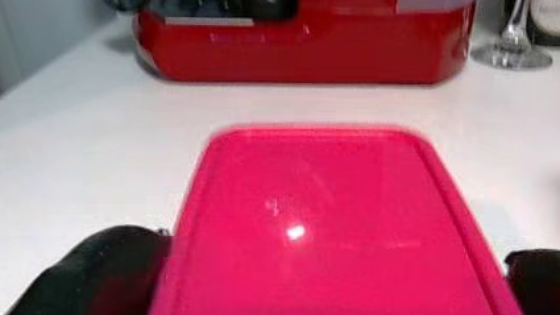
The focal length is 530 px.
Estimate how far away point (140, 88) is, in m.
0.352
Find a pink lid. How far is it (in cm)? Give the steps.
Pixel: (334, 284)
Edge pixels: (165, 272), (498, 272)
Span in pixels = 498 - 165 = 333 px
Actual span ≈ 5.7 cm
Depth = focal length × actual span / span in pixels = 530 × 5.7 / 333 = 9.1 cm
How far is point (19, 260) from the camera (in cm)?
19.1
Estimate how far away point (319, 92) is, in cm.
35.6
